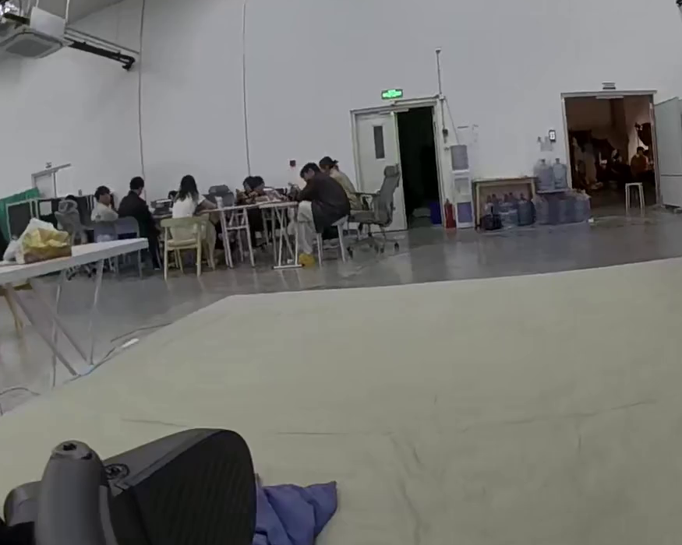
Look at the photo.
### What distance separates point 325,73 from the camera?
7.063 meters.

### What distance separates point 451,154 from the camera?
6.557 meters.

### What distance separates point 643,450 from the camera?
0.406 meters.

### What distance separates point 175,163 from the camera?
8.120 meters.

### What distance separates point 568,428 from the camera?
0.501 meters.

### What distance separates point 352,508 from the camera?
0.457 meters.

